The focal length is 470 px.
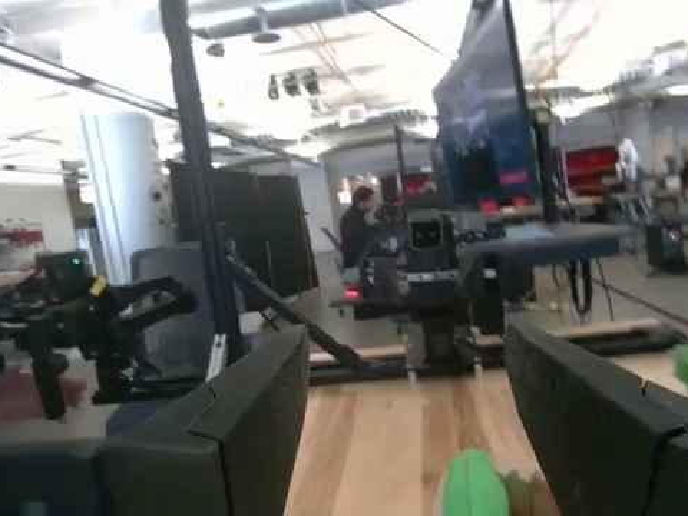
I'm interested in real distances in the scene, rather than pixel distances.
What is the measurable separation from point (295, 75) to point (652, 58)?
3812 mm

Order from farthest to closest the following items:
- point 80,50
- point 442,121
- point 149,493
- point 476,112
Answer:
point 80,50 > point 442,121 > point 476,112 > point 149,493

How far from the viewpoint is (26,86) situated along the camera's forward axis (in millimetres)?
4202

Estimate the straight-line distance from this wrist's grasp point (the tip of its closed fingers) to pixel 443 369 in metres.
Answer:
0.675

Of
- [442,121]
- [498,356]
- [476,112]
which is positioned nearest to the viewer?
[498,356]

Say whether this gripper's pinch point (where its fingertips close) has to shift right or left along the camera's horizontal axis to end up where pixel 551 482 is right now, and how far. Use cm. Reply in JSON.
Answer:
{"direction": "right", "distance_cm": 2.3}

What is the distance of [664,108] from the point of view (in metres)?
4.800

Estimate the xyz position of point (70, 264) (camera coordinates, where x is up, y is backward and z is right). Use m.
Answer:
(-0.011, -0.778, -0.447)

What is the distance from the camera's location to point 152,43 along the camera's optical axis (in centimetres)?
378.1

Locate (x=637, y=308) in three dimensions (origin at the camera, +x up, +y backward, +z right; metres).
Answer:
(-0.412, -3.633, 2.373)

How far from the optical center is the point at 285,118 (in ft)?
17.159

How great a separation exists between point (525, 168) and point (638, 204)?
4860 millimetres

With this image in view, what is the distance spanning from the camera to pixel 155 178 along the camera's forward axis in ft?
12.699

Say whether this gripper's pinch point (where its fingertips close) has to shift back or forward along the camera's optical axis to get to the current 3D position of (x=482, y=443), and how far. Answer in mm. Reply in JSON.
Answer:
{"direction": "forward", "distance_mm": 424}

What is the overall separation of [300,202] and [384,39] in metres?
2.069

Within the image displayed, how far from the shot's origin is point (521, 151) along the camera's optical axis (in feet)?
3.387

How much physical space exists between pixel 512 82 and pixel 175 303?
85.5 cm

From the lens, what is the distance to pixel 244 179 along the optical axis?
5.057 meters

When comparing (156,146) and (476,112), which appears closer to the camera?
(476,112)

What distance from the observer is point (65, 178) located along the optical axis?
5.062 m

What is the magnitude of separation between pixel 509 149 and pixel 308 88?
4.422 m

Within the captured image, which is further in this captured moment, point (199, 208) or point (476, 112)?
point (476, 112)

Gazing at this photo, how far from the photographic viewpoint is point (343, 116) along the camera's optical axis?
5.173 metres

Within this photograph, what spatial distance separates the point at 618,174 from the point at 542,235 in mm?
4622

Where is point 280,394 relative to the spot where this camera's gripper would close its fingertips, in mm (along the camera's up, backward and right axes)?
(-4, 28, -26)

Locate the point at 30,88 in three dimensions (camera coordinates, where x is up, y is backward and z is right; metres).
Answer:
(1.519, -4.254, -2.797)

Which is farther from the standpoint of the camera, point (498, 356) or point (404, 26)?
point (404, 26)
